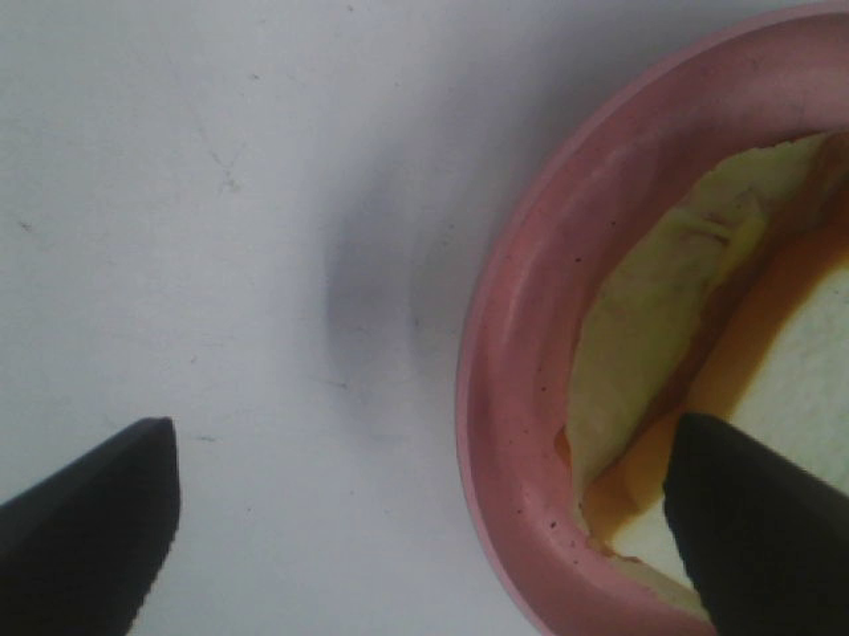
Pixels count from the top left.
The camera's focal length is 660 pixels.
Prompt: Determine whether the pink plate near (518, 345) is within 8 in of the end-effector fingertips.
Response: yes

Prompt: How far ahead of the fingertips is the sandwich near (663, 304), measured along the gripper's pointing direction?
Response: 0.073 m

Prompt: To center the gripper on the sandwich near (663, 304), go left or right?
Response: right

